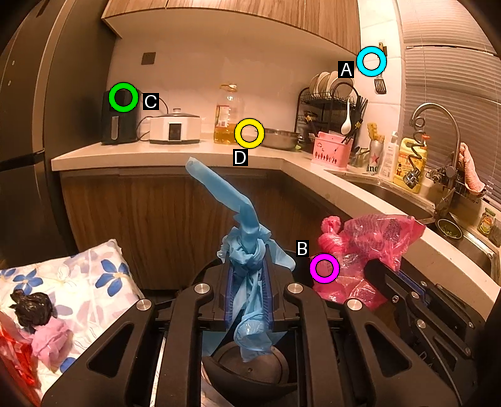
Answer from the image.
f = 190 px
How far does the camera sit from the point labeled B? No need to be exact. about 144 mm
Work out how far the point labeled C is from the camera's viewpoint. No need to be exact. about 733 mm
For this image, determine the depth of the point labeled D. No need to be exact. about 1219 mm
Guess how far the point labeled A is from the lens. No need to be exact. about 742 mm
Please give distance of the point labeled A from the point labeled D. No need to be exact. about 965 mm
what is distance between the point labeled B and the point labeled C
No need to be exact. about 1108 mm
